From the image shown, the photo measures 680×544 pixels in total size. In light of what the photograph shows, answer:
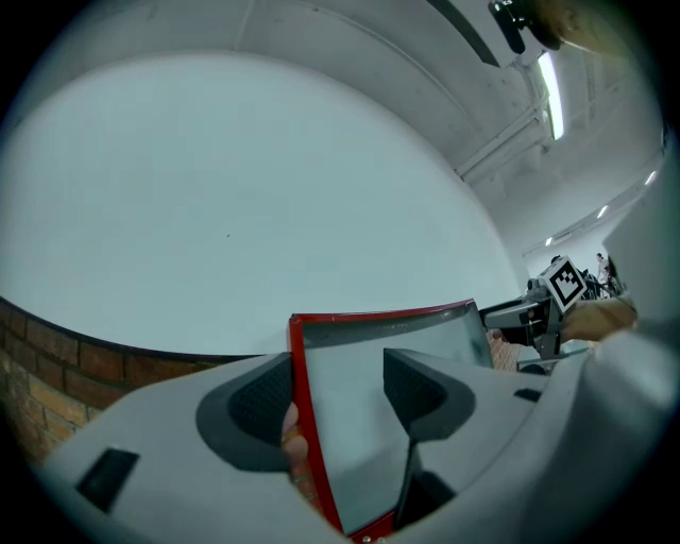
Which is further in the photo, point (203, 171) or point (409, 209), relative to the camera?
point (409, 209)

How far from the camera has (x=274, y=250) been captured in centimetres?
14.8

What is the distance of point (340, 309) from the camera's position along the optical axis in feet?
0.526

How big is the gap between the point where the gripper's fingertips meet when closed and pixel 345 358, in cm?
3.6

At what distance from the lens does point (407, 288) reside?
0.225 meters

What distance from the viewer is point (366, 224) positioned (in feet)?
0.751

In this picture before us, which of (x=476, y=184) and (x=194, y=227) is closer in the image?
(x=194, y=227)

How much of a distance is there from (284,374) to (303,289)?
0.250 feet

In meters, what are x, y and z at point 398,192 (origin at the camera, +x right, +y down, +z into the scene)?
(0.134, -0.181, 0.333)

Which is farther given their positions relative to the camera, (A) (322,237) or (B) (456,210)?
(B) (456,210)

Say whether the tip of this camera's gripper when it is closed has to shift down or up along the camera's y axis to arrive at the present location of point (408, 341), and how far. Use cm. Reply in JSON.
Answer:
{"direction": "down", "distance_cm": 3.2}

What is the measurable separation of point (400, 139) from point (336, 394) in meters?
0.920

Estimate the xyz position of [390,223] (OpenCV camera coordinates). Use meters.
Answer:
(0.086, -0.084, 0.263)

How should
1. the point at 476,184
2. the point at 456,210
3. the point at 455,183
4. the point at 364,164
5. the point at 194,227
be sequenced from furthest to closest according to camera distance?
the point at 476,184 → the point at 455,183 → the point at 456,210 → the point at 364,164 → the point at 194,227

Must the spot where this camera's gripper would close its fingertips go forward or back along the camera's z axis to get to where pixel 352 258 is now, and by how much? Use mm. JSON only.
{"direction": "forward", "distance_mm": 83}

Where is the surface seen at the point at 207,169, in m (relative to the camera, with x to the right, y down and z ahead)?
(-0.155, -0.120, 0.136)

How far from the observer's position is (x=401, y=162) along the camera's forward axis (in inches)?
17.53

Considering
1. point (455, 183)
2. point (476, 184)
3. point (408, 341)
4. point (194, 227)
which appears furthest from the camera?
point (476, 184)

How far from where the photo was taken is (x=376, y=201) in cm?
26.9

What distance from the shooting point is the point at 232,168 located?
0.153 meters

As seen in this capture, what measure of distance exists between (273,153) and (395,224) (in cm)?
22.9

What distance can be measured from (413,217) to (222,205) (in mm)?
341

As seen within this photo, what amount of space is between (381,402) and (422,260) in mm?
235

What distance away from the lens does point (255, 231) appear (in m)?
0.145

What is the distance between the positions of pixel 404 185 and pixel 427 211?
0.094m

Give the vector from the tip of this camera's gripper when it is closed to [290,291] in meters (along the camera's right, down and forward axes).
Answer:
(-0.054, -0.035, 0.033)

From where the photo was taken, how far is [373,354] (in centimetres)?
15.0
